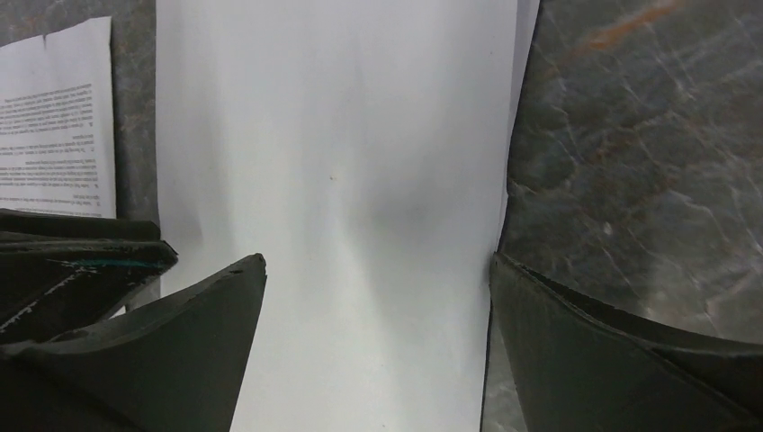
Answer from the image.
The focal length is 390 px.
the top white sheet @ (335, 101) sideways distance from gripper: Left: 1.9 cm
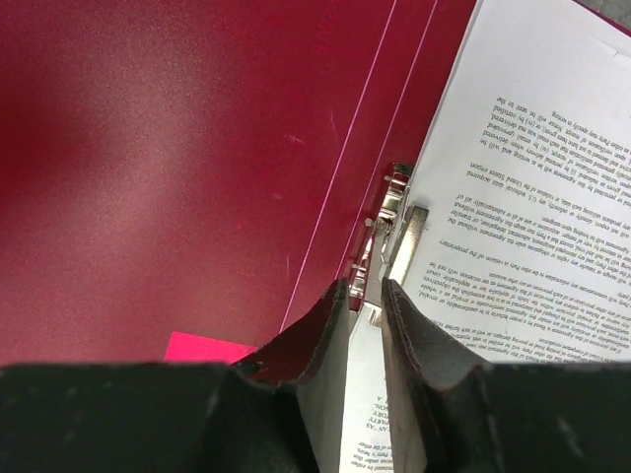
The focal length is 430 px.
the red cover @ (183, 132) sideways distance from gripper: Left: 8.3 cm
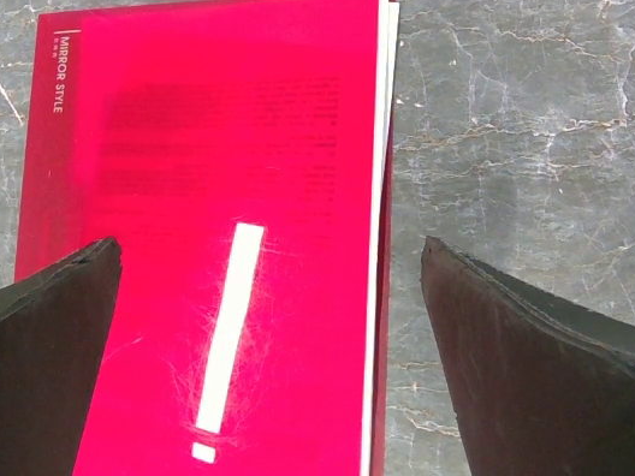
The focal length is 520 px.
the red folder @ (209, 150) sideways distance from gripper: Left: 3.7 cm
